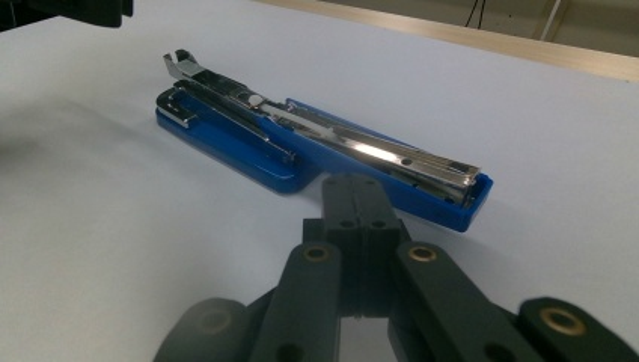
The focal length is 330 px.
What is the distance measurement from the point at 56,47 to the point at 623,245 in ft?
1.605

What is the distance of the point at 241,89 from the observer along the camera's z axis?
194 millimetres

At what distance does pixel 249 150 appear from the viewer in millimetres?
186

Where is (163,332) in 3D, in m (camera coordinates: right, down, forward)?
(-0.061, 0.059, 0.127)

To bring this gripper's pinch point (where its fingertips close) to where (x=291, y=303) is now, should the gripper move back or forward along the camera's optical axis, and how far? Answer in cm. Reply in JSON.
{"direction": "back", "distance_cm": 5.9}

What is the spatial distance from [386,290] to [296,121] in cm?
11.3

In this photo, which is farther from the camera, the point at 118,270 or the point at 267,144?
the point at 267,144

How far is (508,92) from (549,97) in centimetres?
2.6

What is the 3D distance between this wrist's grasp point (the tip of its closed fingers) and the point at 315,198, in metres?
0.060

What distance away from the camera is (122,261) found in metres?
0.151

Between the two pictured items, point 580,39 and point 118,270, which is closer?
point 118,270

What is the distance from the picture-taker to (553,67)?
0.254 meters

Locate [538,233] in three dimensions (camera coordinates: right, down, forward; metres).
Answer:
(0.100, 0.024, 0.148)

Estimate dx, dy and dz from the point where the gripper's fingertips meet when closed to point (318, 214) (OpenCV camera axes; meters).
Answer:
(-0.009, 0.011, 0.051)

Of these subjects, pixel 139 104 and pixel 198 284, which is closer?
pixel 198 284

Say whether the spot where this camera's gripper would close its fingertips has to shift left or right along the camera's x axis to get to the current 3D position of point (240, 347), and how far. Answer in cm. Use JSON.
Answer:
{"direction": "left", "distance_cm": 2.0}

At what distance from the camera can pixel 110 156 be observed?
0.208 metres

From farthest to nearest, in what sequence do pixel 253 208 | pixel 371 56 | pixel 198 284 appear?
pixel 371 56 → pixel 253 208 → pixel 198 284

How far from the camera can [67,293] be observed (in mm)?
141

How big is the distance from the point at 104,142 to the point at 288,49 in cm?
17.4

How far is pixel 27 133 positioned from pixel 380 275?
28.0 cm

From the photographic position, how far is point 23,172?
0.201 m

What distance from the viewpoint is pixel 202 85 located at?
0.202m

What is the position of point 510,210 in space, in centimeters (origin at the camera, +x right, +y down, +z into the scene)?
(9.3, 1.5, 15.8)

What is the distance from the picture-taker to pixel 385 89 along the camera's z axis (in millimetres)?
244

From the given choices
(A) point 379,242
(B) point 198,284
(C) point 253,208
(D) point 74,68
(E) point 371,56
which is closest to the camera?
(A) point 379,242

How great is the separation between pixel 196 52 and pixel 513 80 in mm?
276
